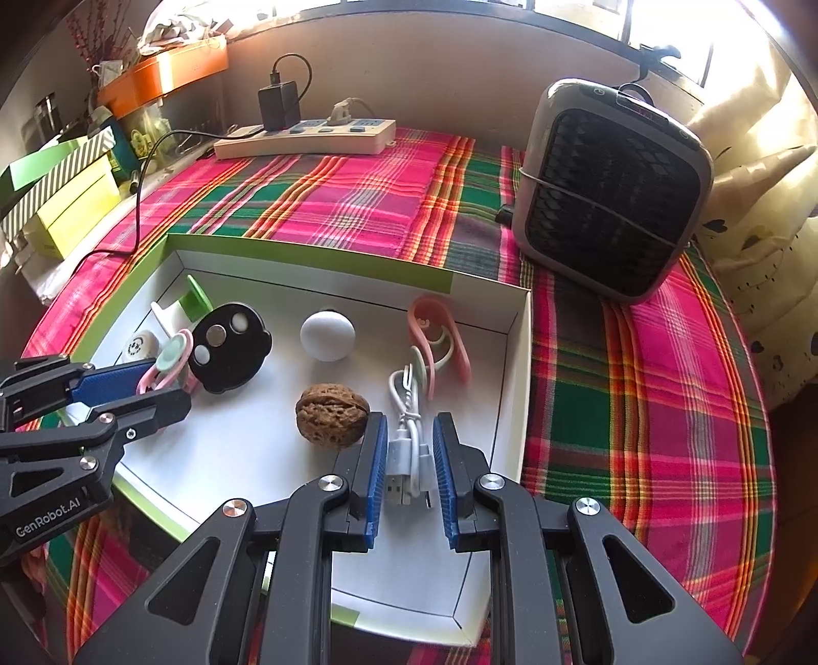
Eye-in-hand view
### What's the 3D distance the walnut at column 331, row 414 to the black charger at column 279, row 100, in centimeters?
About 38.4 cm

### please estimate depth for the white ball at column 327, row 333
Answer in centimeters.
About 13.6 cm

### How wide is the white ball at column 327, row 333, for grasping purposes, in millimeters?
About 26 mm

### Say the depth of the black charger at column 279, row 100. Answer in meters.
About 0.276 m

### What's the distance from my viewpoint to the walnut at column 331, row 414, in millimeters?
About 113 mm

